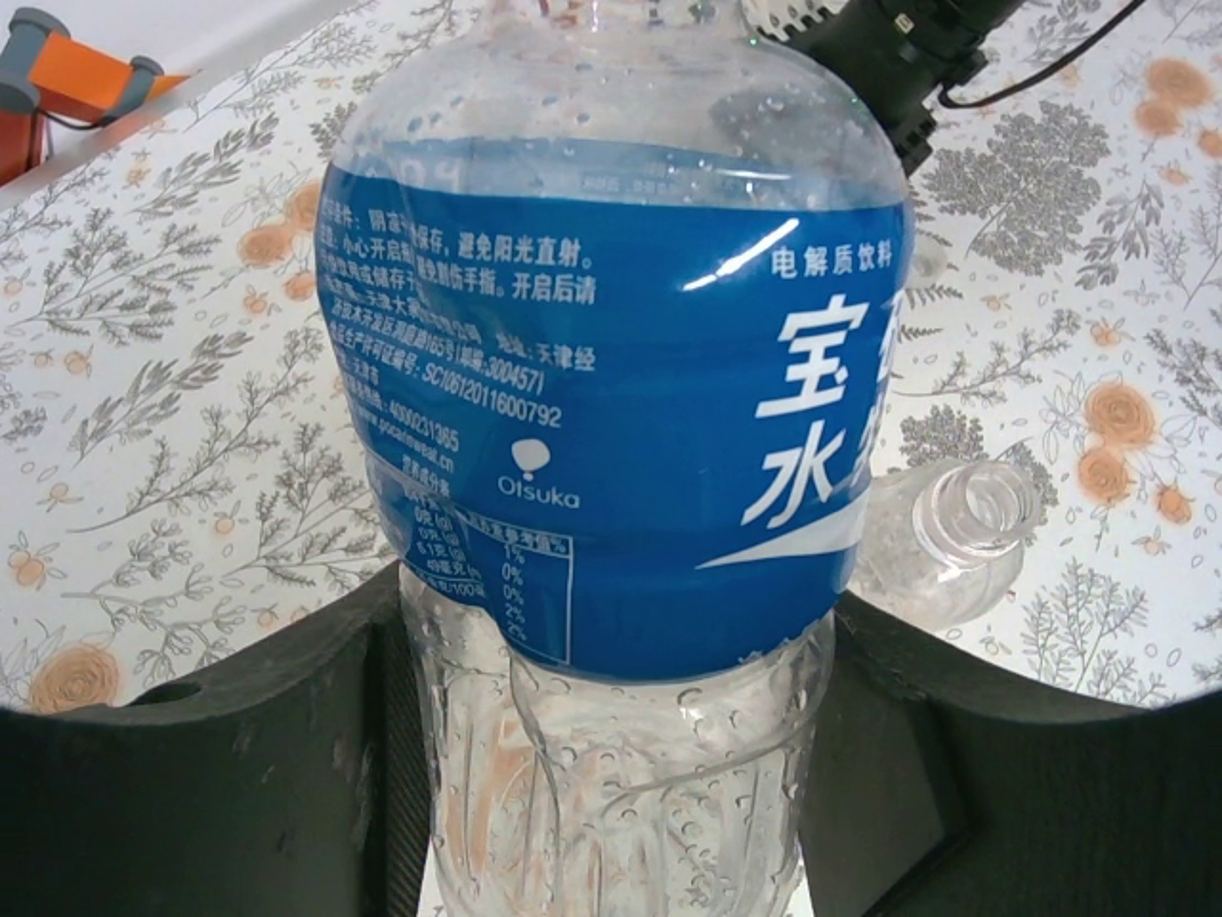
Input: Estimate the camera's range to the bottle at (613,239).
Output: About 5.6cm from the camera.
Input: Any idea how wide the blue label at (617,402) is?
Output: Approximately 5.3cm.
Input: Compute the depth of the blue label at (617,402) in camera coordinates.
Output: Roughly 6.0cm from the viewpoint.
